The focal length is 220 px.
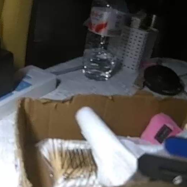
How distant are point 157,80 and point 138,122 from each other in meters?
0.17

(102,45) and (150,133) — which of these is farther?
(102,45)

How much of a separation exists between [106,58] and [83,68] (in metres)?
0.06

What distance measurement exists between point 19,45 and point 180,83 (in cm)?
35.3

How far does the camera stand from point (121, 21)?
42.2 centimetres

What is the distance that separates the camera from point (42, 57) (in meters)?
0.52

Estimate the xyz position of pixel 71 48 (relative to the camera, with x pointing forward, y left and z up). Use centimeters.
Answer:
(57.4, 5.6, 12.1)

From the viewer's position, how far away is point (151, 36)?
52.7cm

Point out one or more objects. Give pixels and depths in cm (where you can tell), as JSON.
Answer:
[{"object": "black disc", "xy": [163, 81], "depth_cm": 45.0}, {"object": "water bottle", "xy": [104, 33]}, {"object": "perforated white holder", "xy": [138, 45], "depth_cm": 51.5}]

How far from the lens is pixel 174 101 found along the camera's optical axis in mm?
314

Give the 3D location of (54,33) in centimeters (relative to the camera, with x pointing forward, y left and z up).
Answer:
(52.5, 9.3, 15.2)

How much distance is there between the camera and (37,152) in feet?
0.83

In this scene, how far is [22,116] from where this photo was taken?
0.753ft

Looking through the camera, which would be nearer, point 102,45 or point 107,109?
point 107,109

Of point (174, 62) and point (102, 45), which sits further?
point (174, 62)

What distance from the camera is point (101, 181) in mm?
189

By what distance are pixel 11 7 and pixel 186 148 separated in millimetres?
295

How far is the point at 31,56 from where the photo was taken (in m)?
0.50
